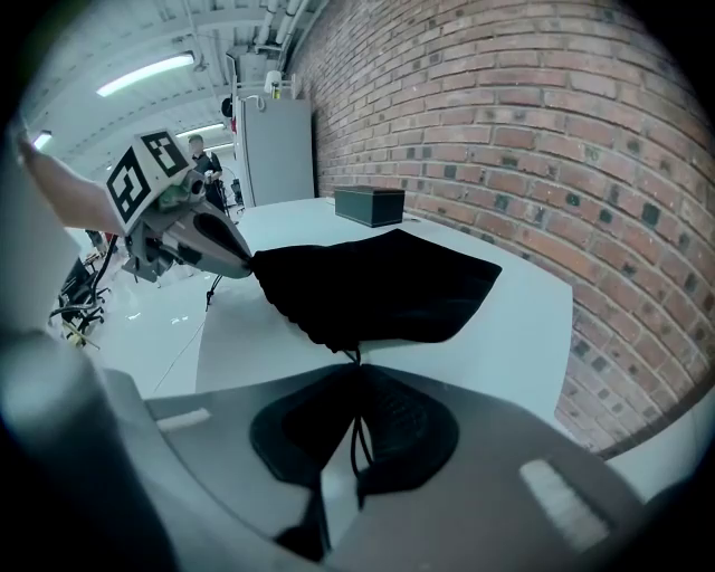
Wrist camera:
The distance from the camera to the bag located at <380, 292> is 19.5 centimeters.
Measured from the camera, pixel <390, 213> is 44.7 centimeters away.
The camera is separated from pixel <301, 365> by 12.6 centimeters.
From the lens, pixel <256, 162> is about 92.3 centimeters away.
In camera coordinates, pixel <476, 388> has a depth of 10.4 centimeters.
Pixel <457, 370> has a depth from the camera of 12.0 centimeters.
As the crow flies, pixel <301, 365> to the bag located at <380, 292> is 11.5 centimeters.
When pixel <460, 163> and pixel <212, 249> are compared by distance to the camera, the closer is pixel <212, 249>.
